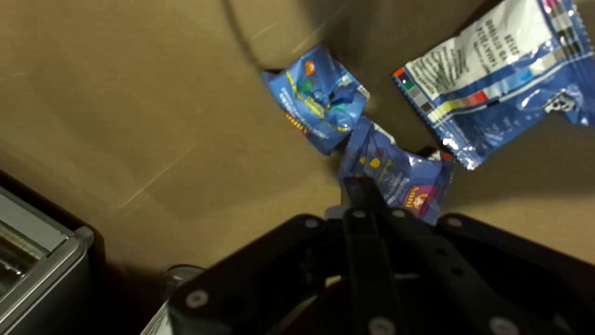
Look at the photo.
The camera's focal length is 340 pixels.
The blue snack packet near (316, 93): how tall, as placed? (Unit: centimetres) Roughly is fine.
2
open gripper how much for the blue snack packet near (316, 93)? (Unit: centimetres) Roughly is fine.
5
